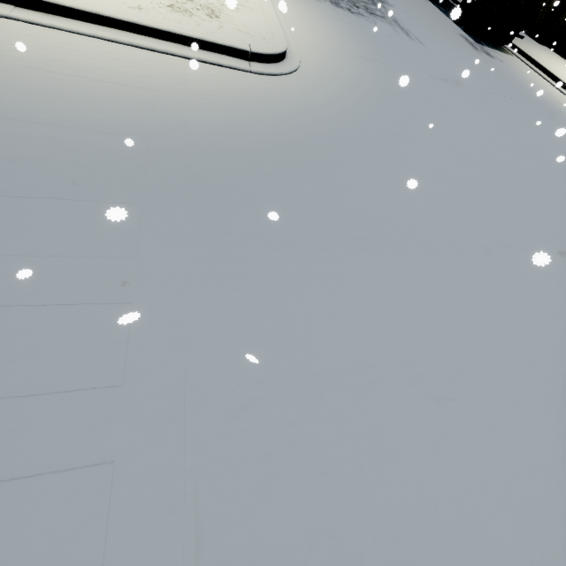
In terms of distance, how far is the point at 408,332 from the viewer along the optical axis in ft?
11.9

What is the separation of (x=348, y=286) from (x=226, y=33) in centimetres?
670

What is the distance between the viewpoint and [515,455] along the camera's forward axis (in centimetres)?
312

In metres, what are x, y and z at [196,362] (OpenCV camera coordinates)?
(-0.84, 0.77, 2.77)

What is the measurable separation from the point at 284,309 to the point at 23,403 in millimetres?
2442

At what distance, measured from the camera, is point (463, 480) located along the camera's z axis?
2.83 metres

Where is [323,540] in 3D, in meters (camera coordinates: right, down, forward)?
(0.33, 2.09, 2.29)

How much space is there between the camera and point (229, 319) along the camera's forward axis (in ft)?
10.1

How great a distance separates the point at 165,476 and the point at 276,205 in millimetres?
3454

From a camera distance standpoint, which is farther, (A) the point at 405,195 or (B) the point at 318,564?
(A) the point at 405,195

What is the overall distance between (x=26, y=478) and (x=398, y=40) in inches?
611

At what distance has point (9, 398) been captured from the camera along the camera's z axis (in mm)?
2246

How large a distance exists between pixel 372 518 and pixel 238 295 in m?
2.44

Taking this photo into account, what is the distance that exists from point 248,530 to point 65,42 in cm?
772

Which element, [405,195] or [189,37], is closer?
[405,195]

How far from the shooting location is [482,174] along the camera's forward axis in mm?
6688

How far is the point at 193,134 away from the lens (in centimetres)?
460

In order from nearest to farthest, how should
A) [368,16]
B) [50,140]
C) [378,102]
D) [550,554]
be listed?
[550,554]
[50,140]
[378,102]
[368,16]

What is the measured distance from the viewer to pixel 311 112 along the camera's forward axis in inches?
239

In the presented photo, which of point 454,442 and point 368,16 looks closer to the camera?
point 454,442

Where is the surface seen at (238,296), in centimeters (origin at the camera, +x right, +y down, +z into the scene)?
(-52, 16, 327)

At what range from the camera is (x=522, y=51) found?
15.8 metres

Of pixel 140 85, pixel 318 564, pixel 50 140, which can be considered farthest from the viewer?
pixel 140 85
